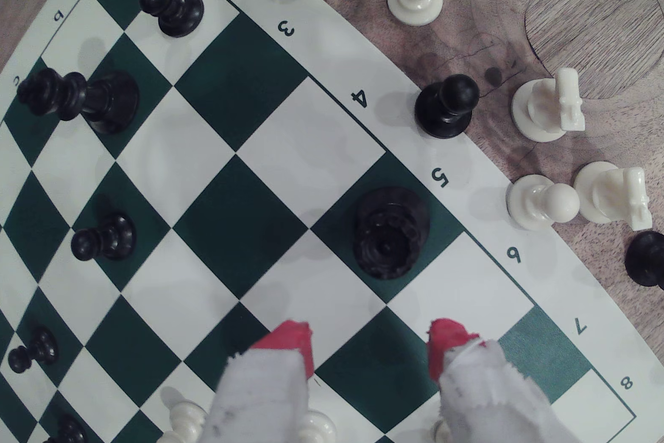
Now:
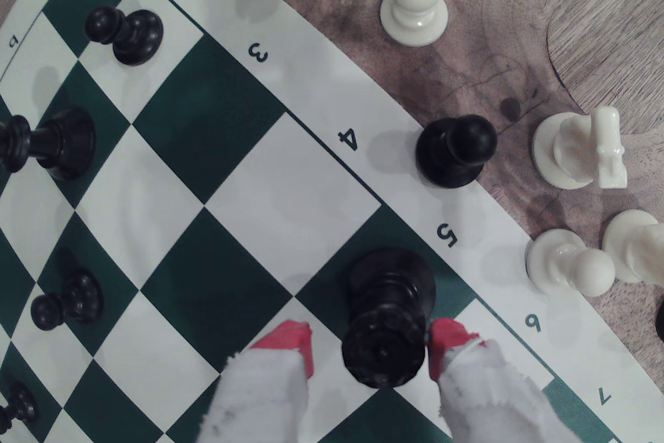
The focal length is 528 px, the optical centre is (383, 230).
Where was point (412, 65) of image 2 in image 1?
[412, 41]
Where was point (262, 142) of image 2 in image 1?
[287, 100]
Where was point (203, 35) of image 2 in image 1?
[239, 13]
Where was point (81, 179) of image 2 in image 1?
[123, 133]
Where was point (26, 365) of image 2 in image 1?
[51, 308]
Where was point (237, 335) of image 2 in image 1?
[258, 264]
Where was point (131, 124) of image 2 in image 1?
[172, 85]
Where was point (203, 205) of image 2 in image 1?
[235, 152]
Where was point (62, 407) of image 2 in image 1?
[84, 346]
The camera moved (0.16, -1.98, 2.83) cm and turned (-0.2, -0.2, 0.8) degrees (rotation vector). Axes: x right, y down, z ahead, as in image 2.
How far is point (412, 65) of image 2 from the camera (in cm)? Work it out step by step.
Same point in image 1: (412, 41)
Lens distortion: too large to triangulate
Depth ≈ 14.0 cm
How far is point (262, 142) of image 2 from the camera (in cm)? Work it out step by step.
Same point in image 1: (287, 100)
Lens distortion: too large to triangulate
Depth ≈ 14.4 cm
